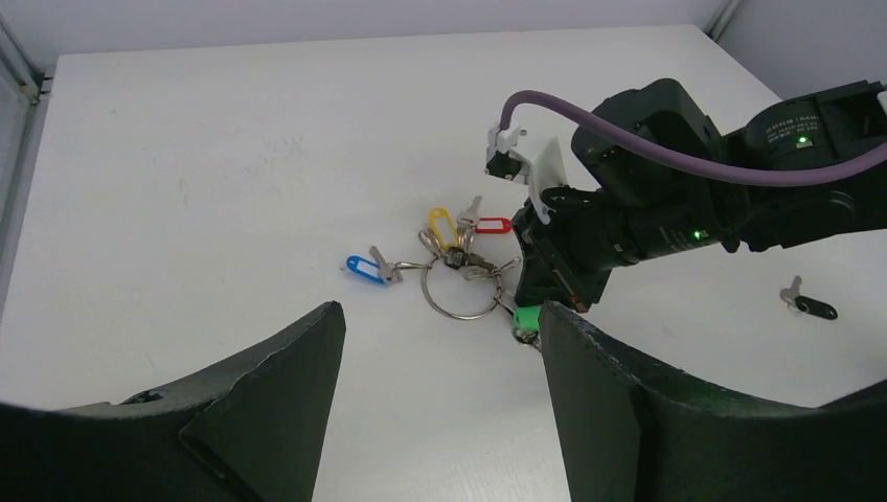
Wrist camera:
The green key at pixel column 527, row 313 remains still. In the picture, must the yellow key at pixel column 438, row 213 travel down or up to get to it?
Down

Which side of the frame should the red key at pixel column 500, row 227 be slid toward to align with the gripper?
Left

Horizontally, is the gripper to the left or right of the yellow key at pixel column 438, row 213 in the frame?
Right

The red key at pixel column 500, row 227 is the goal: which vertical direction on screen gets the green key at pixel column 527, row 313 there?
Up

Going sideways, which direction moves the gripper away from the green key at pixel column 527, row 313: right or left?
Left

